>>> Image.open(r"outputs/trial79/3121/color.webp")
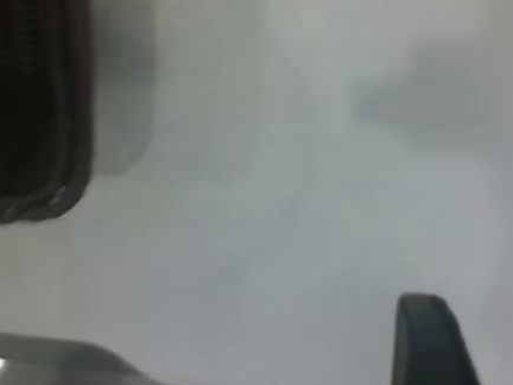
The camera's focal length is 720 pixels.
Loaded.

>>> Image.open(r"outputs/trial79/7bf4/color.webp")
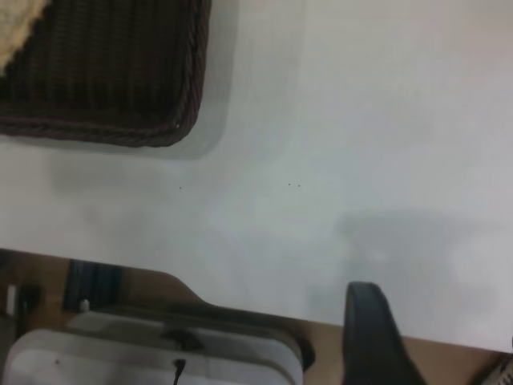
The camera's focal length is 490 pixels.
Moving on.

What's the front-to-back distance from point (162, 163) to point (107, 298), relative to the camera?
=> around 0.976 meters
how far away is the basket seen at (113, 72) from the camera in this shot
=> around 0.484 meters
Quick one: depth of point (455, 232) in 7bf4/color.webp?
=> around 0.450 meters
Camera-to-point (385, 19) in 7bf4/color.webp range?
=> around 0.466 meters
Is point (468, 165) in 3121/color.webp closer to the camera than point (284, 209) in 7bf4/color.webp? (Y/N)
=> Y
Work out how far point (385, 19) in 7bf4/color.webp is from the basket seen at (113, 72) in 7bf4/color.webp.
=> around 0.267 meters
